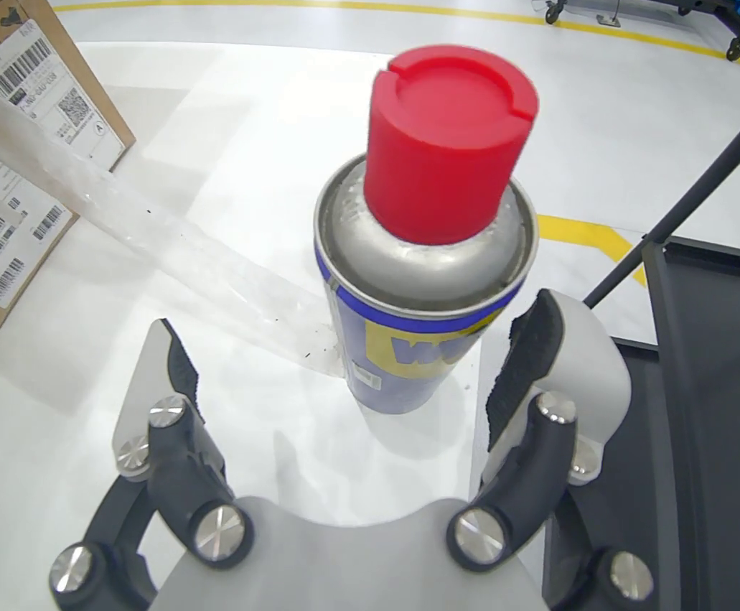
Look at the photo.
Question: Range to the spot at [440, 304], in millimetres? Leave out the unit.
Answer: 89

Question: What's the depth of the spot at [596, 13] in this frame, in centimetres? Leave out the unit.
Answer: 169.4

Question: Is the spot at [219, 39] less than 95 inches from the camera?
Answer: Yes.

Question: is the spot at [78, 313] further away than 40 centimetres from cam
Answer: No.

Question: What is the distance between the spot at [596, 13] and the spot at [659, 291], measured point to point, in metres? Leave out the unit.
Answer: 2.145

